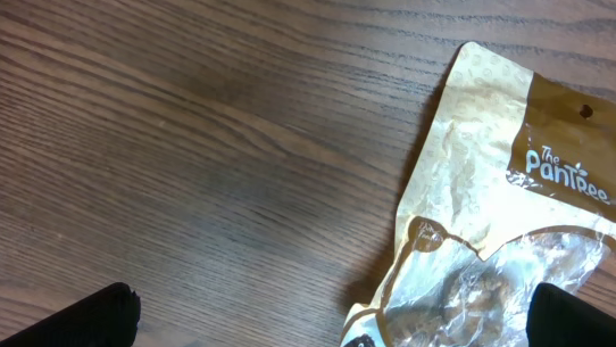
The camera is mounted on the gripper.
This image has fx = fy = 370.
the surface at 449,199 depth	7.7 in
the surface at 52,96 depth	8.4 in
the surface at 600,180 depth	7.5 in
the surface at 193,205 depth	9.0 in
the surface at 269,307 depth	9.7 in
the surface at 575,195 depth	7.4 in
